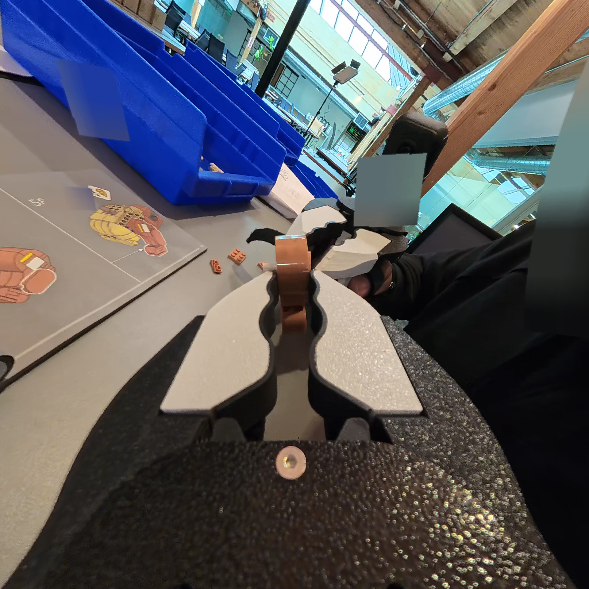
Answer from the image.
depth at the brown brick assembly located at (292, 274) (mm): 125
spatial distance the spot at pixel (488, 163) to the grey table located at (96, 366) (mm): 5707
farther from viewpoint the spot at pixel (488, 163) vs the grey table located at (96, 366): spot at pixel (488, 163)
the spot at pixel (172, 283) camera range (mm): 208
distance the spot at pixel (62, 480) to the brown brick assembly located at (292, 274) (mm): 130
